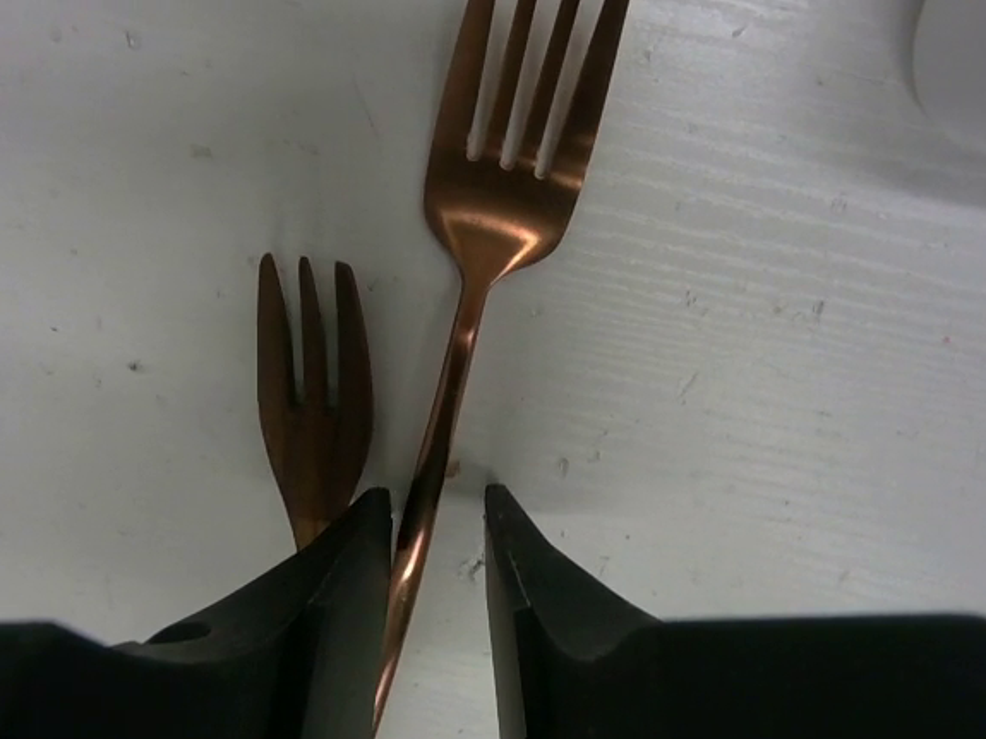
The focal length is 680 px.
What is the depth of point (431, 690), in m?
0.182
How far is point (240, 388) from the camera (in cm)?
14.3
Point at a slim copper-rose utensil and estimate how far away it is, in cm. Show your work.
Pixel: (314, 434)
Opposite edges: (260, 403), (371, 396)
Apparent span = sqrt((371 - 260)**2 + (403 - 396)**2) = 111 px
True span ~ 2.3 cm
Distance from the camera = focal length * true span / apparent span = 680 * 2.3 / 111 = 14.1 cm
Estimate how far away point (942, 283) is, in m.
0.120
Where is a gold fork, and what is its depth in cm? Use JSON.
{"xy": [501, 215], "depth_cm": 11.9}
